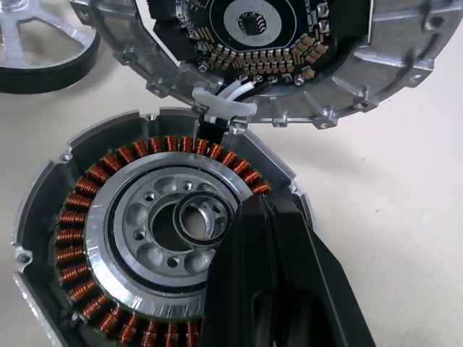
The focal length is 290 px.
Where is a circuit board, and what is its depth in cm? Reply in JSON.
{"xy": [249, 28], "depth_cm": 8.2}
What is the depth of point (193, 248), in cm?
9.7
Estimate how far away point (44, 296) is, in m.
0.082
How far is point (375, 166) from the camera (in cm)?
15.5
